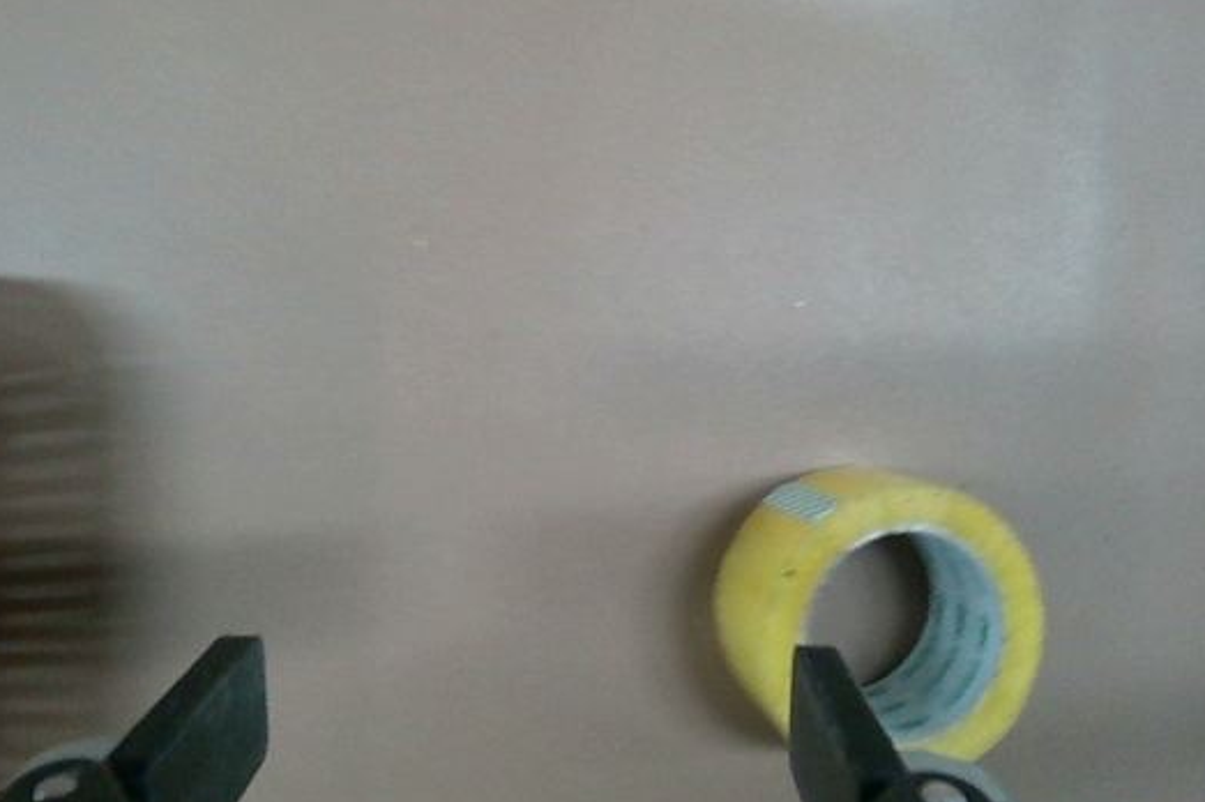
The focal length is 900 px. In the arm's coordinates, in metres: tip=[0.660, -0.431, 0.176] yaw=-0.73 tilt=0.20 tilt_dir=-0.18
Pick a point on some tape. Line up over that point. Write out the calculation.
Tape: pixel (959, 690)
Going straight down, the gripper lands at: (478, 528)
Error right in the picture ≈ 0.175 m
Error up in the picture ≈ -0.062 m
Picture right, in the arm's axes = (cos(yaw), sin(yaw)) = (cos(-0.73), sin(-0.73)) = (0.745, -0.667)
Picture up, in the arm's axes = (-sin(yaw), cos(yaw)) = (0.667, 0.745)
Move = error right · picture right + error up · picture up = 0.175 · (0.745, -0.667) + (-0.062) · (0.667, 0.745) = (0.089, -0.163) m
Goal = tip + move = (0.660, -0.431) + (0.089, -0.163) = (0.749, -0.594) m
Distance to move = √(0.089² + (-0.163)²) = 0.186 m
Lined up to begin with (within 0.02 m)? 0.186 ≥ 0.02, so no
